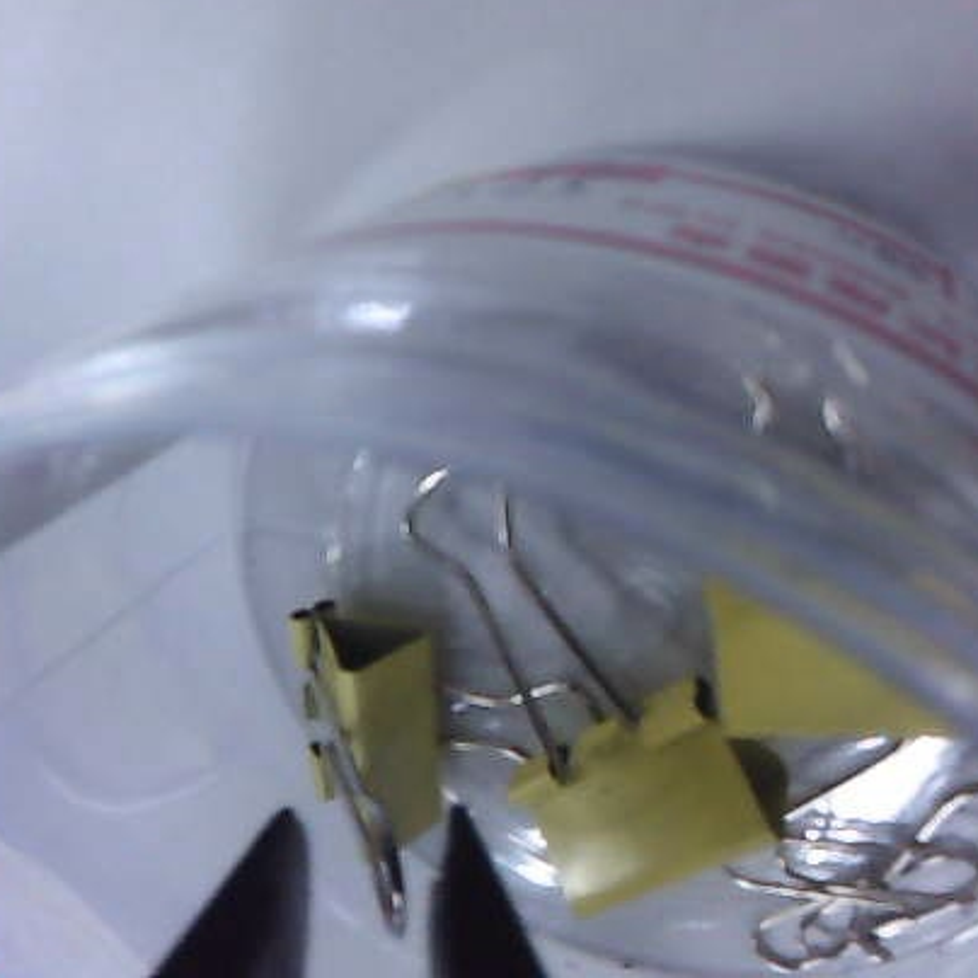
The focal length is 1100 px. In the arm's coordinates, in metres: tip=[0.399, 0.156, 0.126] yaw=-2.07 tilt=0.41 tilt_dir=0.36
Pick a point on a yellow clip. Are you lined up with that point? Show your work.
Yellow clip: at (654, 807)
Going straight down, the gripper lands at: (502, 638)
Error right in the image ≈ 0.019 m
Error up in the image ≈ -0.012 m
Image right, in the arm's axes = (cos(yaw), sin(yaw)) = (cos(-2.07), sin(-2.07)) = (-0.479, -0.878)
Image up, in the arm's axes = (-sin(yaw), cos(yaw)) = (0.878, -0.479)
Move = error right × image right + error up × image up = 0.019 × (-0.479, -0.878) + (-0.012) × (0.878, -0.479) = (-0.020, -0.011) m
Goal = tip + move = (0.399, 0.156) + (-0.020, -0.011) = (0.379, 0.145) m
Length of the move = √((-0.020)² + (-0.011)²) = 0.023 m
Lined up (within 0.02 m)? 0.023 ≥ 0.02, so no
